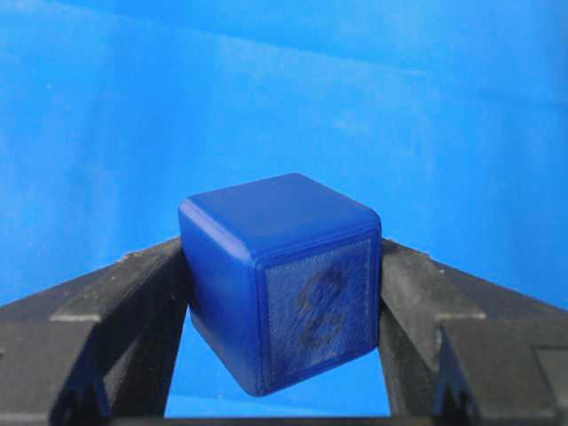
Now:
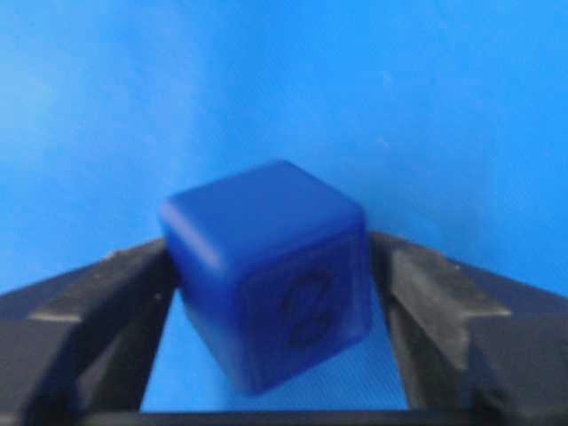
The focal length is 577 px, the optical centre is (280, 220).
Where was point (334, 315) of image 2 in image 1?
moved
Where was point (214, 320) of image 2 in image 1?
moved
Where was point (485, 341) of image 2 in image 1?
on the gripper
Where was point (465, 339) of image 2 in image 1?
on the gripper
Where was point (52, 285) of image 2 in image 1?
on the gripper
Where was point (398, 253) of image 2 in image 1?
on the gripper
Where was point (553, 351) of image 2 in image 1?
on the gripper
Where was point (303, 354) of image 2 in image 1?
moved
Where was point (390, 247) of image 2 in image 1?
on the gripper
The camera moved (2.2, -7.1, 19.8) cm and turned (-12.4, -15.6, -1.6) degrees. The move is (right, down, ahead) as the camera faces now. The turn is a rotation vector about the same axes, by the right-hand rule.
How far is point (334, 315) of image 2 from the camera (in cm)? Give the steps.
In image 1: it moved, so can't triangulate
Depth ≈ 12.8 cm
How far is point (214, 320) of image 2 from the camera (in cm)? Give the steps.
In image 1: it moved, so can't triangulate
Depth ≈ 12.3 cm
